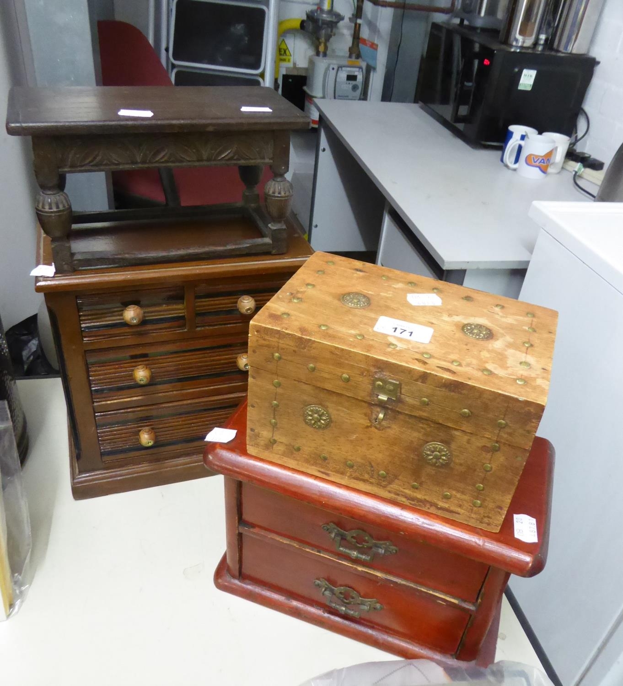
The white coffee mug at [534, 156] is at a depth of 5.9 ft.
The surface at [66, 58] is at a depth of 5.2 ft.
The surface at [611, 341] is at a depth of 3.8 ft.
The surface at [412, 439] is at a depth of 3.3 ft.
The surface at [174, 442] is at a depth of 4.8 ft.
